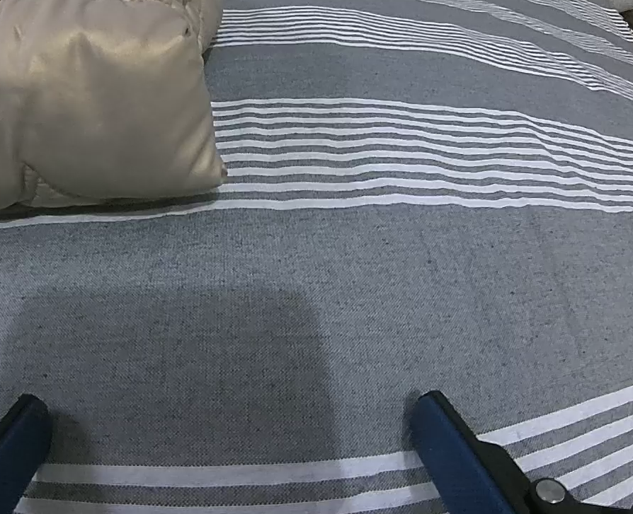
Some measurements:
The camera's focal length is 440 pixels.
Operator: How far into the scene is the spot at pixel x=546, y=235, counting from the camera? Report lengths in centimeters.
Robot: 17.8 centimeters.
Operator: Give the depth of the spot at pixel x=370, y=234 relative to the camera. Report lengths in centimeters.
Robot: 16.1 centimeters.
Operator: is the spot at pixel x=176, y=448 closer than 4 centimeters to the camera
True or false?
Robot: False.
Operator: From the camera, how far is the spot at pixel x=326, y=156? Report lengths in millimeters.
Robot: 191 millimeters.
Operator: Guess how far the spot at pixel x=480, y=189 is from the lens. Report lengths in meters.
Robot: 0.192 meters.
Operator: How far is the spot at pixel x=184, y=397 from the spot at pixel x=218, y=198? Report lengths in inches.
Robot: 3.2 inches.
